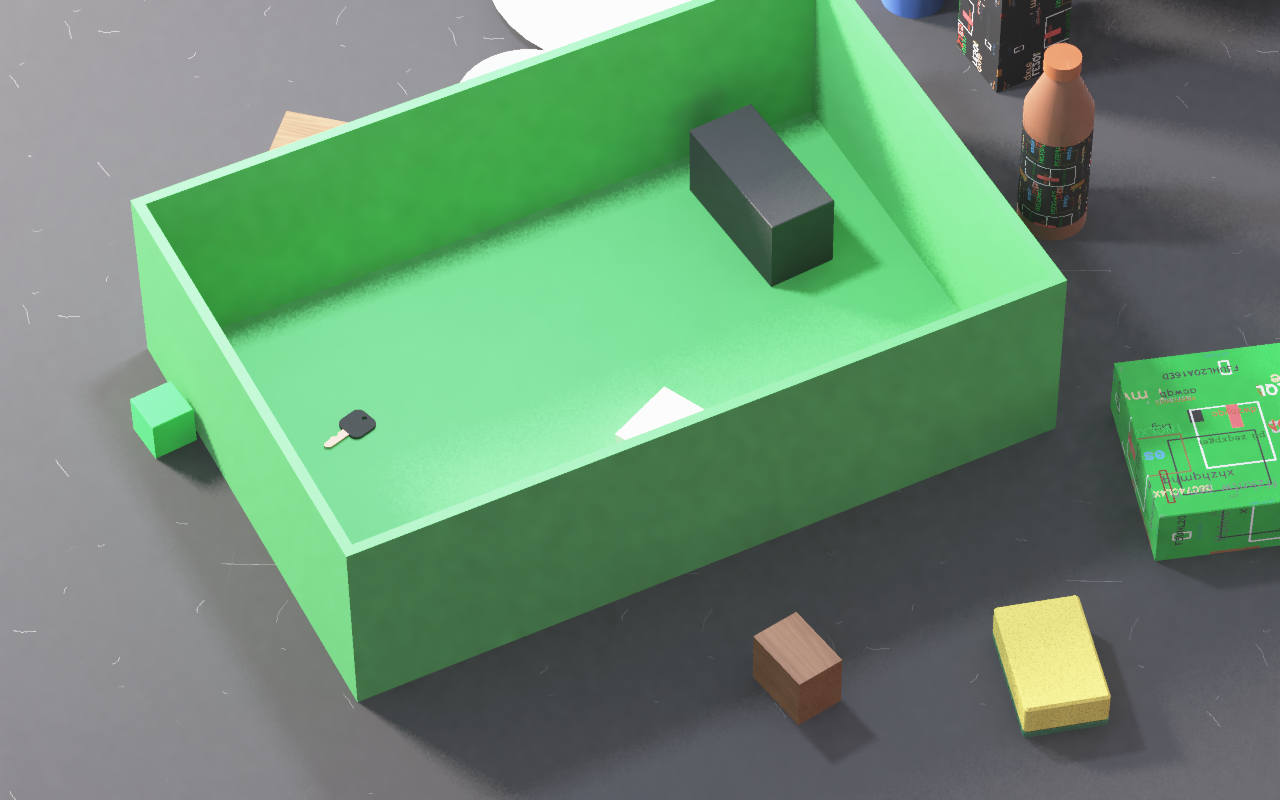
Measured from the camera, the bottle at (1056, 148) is 4.16 m away.
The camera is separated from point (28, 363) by 4.16 m.
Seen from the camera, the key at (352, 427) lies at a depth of 4.10 m.
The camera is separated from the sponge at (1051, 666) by 3.90 m.
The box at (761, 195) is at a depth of 4.17 m.
